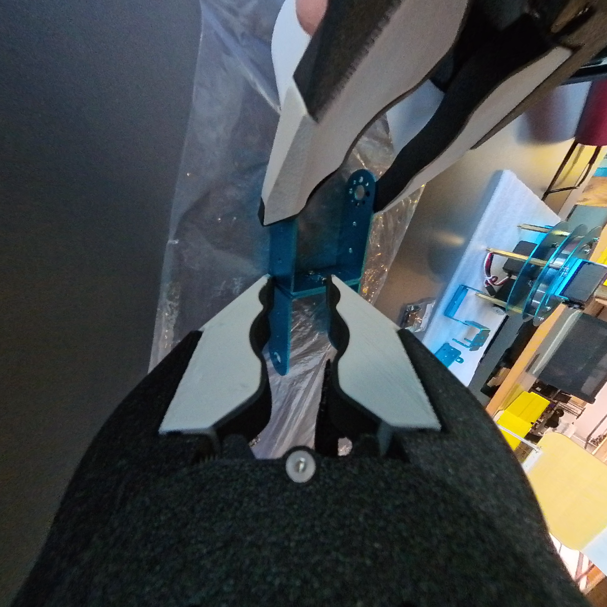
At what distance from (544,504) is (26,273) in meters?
1.50

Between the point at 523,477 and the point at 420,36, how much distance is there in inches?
4.04

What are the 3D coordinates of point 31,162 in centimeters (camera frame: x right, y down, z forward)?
(-9.1, -4.7, 8.5)

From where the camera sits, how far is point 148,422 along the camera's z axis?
0.06 m

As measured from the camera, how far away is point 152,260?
0.386 feet

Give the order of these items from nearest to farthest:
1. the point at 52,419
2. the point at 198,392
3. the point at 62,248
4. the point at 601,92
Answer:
the point at 198,392, the point at 62,248, the point at 52,419, the point at 601,92

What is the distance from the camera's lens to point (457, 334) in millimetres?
380

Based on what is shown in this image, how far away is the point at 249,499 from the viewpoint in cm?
4.7

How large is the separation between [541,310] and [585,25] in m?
0.29

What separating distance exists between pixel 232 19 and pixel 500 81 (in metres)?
0.10

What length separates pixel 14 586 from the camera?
0.15 metres

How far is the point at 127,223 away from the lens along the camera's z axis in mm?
107

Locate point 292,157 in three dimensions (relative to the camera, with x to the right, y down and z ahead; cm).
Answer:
(-0.4, -5.0, 8.7)

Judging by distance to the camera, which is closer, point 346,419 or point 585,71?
point 346,419

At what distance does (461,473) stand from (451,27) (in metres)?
0.10

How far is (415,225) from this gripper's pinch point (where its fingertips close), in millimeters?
128

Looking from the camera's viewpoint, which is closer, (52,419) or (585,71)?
(52,419)

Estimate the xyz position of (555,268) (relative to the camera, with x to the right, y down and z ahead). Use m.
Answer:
(0.265, -0.036, 0.267)

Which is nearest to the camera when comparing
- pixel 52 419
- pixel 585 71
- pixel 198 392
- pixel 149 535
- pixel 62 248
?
pixel 149 535

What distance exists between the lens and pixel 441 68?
0.10 metres

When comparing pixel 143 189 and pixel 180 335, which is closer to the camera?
pixel 143 189

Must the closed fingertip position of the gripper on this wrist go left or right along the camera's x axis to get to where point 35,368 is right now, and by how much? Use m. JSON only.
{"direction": "left", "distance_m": 0.114}

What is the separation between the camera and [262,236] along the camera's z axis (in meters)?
0.14

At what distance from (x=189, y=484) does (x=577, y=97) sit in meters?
0.48

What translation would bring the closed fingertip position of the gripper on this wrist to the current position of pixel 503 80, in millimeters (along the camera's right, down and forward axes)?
(68, -60, -67)

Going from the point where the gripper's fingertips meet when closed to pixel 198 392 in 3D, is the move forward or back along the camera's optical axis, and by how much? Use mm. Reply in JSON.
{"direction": "back", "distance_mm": 81}

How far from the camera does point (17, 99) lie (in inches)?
3.09
